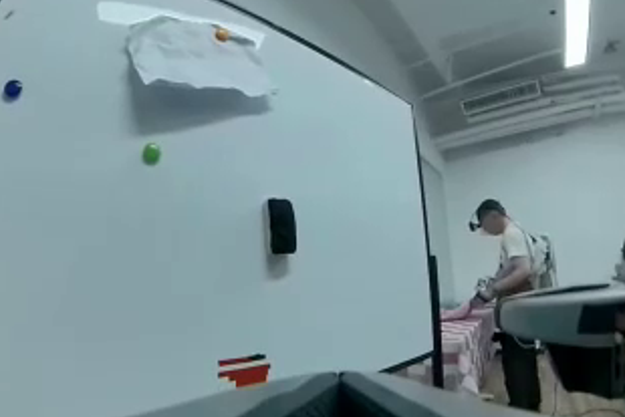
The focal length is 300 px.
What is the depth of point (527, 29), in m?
2.913
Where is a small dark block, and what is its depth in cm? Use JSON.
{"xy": [283, 226], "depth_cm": 57.5}
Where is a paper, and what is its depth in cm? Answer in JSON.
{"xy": [192, 51], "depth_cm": 53.5}
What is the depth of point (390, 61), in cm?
336.5
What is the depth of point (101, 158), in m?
0.408
